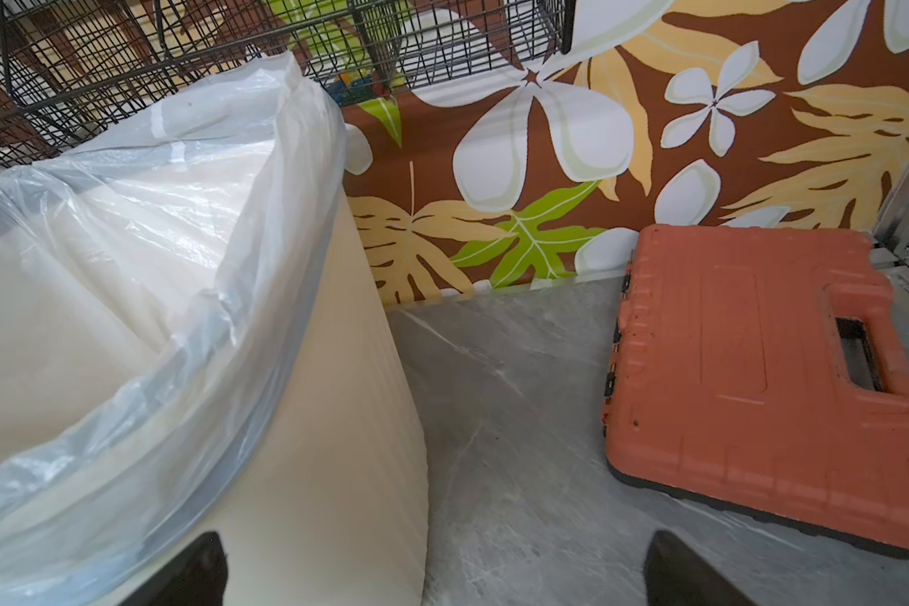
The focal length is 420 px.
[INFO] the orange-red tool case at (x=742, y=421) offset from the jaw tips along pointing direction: 0.17 m
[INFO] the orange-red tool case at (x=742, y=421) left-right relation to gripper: right
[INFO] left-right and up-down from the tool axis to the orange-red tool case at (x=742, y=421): 0.22 m to the right, 0.10 m down
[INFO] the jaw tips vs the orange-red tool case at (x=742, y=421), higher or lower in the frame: lower
